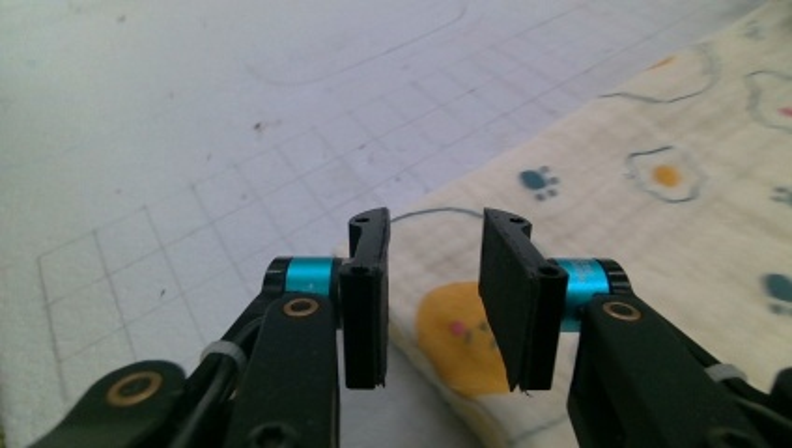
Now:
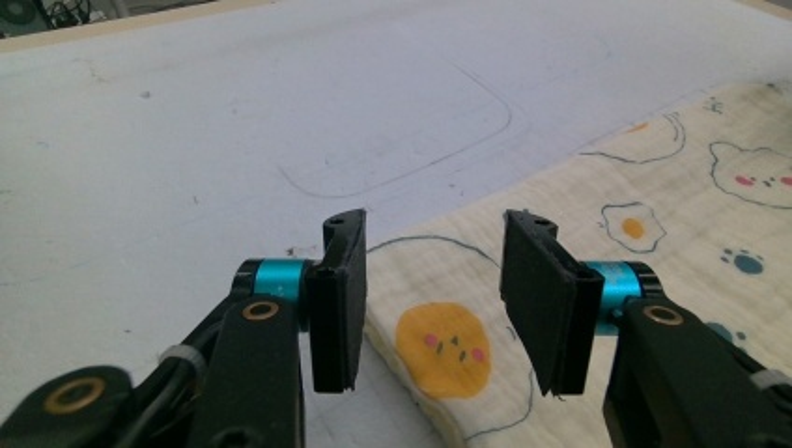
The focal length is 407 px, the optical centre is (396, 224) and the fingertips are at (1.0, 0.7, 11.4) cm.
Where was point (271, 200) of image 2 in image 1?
[240, 90]
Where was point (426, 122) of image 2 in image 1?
[384, 19]
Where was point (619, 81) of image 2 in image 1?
out of view
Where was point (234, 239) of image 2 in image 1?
[207, 122]
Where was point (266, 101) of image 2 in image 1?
[232, 15]
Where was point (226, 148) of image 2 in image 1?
[198, 54]
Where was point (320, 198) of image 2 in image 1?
[285, 86]
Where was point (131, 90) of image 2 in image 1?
[108, 15]
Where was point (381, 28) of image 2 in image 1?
out of view
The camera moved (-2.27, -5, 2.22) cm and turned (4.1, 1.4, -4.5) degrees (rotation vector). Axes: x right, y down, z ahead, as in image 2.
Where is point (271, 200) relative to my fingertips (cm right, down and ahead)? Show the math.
Match in image 1: (240, 90)
Lens distortion: small
With the camera's turn undone = (240, 90) rotated by (-4.1, -1.4, 4.5) degrees = (242, 109)
Disparity in y = 109 - 200 = -91 px
Pixels from centre = 109 - 224 = -115 px
Depth = (focal length * move down - pixels from centre * move ahead) / disparity = (407 * (-5) - (-115) * 2.22) / (-91) = (-2035 - (-255.3)) / (-91) = -1779.7 / (-91) = 19.6 cm
Right of the camera = (x - centre x) * depth / focal length = (271 - 396) * 19.6 / 407 = -6.0 cm
Down from the camera = (y - centre y) * depth / focal length = (200 - 224) * 19.6 / 407 = -1.2 cm
Offset = (right, down, depth) - fingertips = (-6.0, -1.2, 19.6) - (1.0, 0.7, 11.4) = (-7.0, -1.9, 8.2) cm
Between the fingers? no
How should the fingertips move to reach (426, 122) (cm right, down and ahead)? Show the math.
Match in image 1: (384, 19)
Lens distortion: small
With the camera's turn undone = (384, 19) rotated by (-4.1, -1.4, 4.5) degrees = (389, 54)
Disparity in y = 54 - 122 = -68 px
Pixels from centre = 54 - 224 = -170 px
Depth = (focal length * move down - pixels from centre * move ahead) / disparity = (407 * (-5) - (-170) * 2.22) / (-68) = (-2035 - (-377.4)) / (-68) = -1657.6 / (-68) = 24.4 cm
Right of the camera = (x - centre x) * depth / focal length = (426 - 396) * 24.4 / 407 = 1.8 cm
Down from the camera = (y - centre y) * depth / focal length = (122 - 224) * 24.4 / 407 = -6.1 cm
Offset = (right, down, depth) - fingertips = (1.8, -6.1, 24.4) - (1.0, 0.7, 11.4) = (0.8, -6.8, 13.0) cm
Between the fingers? no
